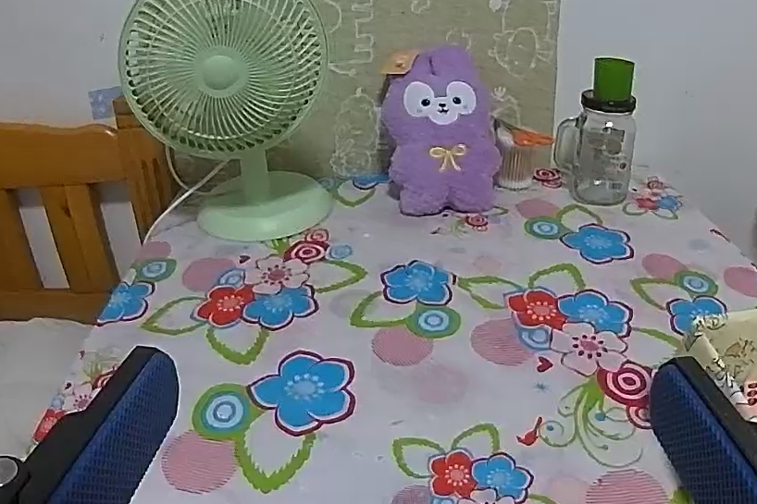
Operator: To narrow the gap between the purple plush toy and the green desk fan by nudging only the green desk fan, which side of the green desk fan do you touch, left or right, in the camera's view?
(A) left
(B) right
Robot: (A) left
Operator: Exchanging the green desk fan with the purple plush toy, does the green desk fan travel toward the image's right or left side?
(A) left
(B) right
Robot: (B) right
